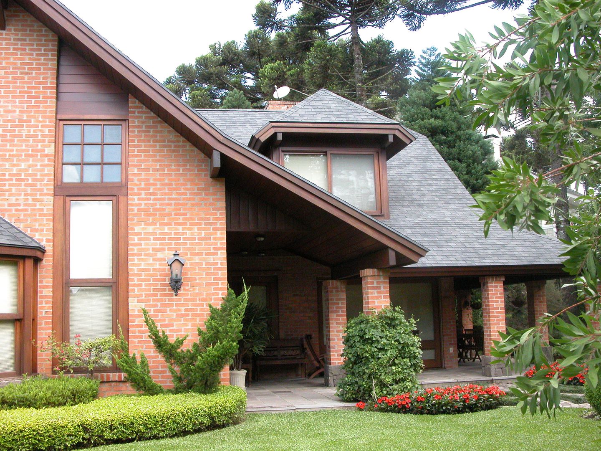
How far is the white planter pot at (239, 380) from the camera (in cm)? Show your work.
Endpoints: (242, 369), (242, 388)
Physical size ≈ 34.9 cm
Apparent size = 388 - 369 = 19 px
Focal length ≈ 590 px
Distance = focal length * physical size / apparent size = 590 * 34.9 / 19 = 1083.7 cm
